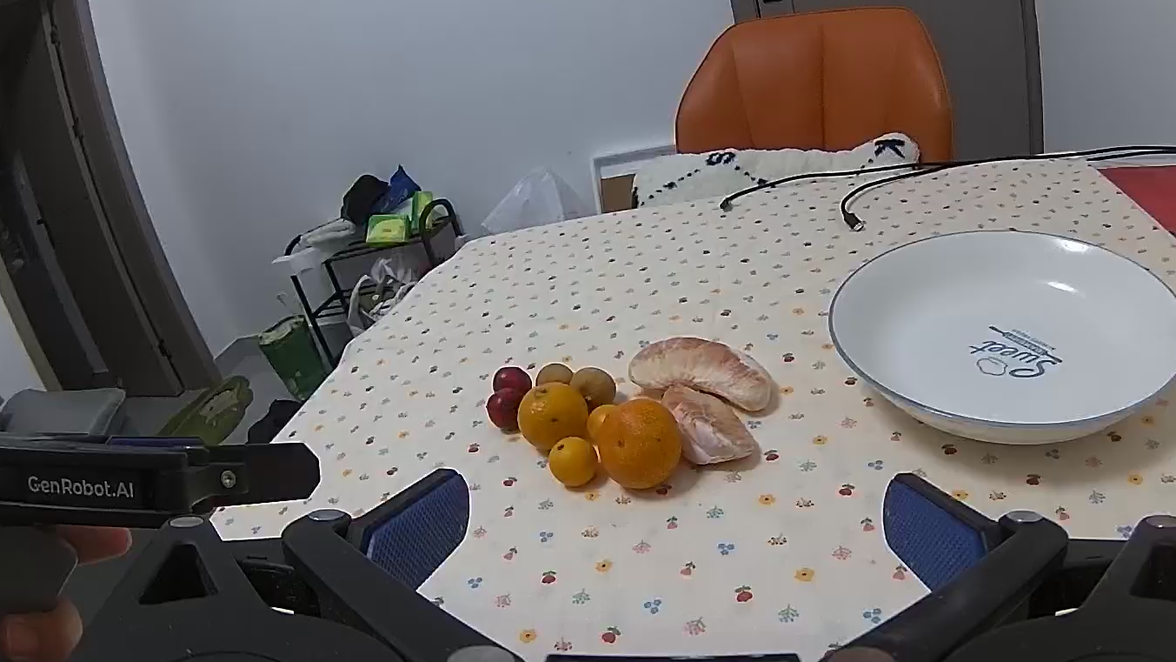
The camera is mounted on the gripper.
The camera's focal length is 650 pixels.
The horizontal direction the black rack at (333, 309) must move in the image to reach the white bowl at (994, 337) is right.
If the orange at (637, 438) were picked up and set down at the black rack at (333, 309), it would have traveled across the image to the left.
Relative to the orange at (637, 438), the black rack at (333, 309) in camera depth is farther.
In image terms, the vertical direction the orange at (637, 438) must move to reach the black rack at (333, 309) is up.
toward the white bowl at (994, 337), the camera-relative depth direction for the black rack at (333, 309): closer
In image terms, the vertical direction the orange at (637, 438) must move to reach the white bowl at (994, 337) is up.
